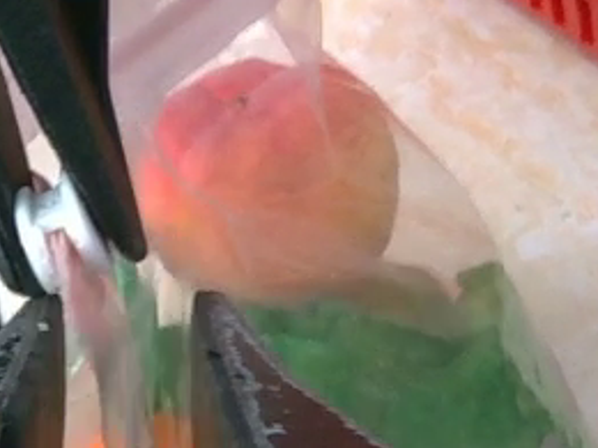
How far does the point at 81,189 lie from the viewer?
132 mm

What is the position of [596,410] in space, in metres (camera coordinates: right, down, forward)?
(0.113, 0.072, 0.411)

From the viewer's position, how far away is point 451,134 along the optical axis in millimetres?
482

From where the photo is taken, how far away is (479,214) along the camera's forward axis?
0.459 meters

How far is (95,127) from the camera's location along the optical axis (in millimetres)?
131

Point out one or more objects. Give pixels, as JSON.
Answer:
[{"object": "smooth red ball", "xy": [274, 168]}]

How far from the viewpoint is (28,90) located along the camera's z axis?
0.123m

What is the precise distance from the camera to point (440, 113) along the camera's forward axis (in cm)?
48.8

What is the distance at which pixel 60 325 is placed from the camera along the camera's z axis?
12.8cm

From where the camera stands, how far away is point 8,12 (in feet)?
0.385
